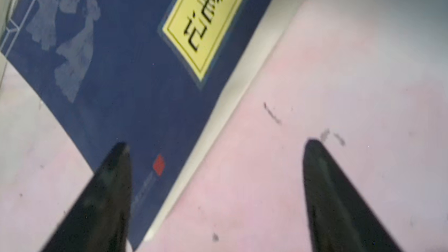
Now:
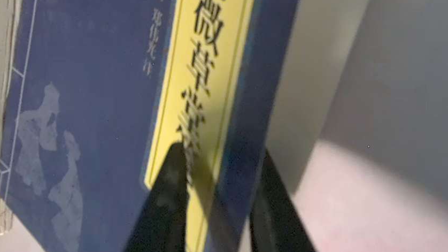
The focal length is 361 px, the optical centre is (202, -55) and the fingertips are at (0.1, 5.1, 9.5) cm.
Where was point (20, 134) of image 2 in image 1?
out of view
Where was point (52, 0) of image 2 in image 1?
out of view
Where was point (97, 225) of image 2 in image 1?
[103, 70]
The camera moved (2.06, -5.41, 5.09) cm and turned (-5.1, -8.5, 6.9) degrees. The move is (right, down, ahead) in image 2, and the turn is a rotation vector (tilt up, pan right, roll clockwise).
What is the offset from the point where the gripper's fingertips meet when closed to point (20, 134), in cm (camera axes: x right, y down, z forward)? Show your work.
Match in image 1: out of view, so can't triangulate
Depth ≈ 15.4 cm
Right of the camera ≈ -7.8 cm
Down from the camera ≈ 7.5 cm
Offset = (right, down, depth) − fingertips = (-7.8, 7.5, 15.4) − (0.1, 5.1, 9.5) = (-7.9, 2.4, 5.9) cm
Is that point where the fingertips would close? no
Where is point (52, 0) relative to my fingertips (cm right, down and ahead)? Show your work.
Match in image 1: out of view, so can't triangulate
Depth ≈ 13.4 cm
Right of the camera = (x − centre x) × depth / focal length = (52 − 202) × 13.4 / 361 = -5.6 cm
Down from the camera = (y − centre y) × depth / focal length = (0 − (-55)) × 13.4 / 361 = 2.0 cm
Offset = (right, down, depth) − fingertips = (-5.6, 2.0, 13.4) − (0.1, 5.1, 9.5) = (-5.7, -3.1, 3.9) cm
Is that point where the fingertips would close? no
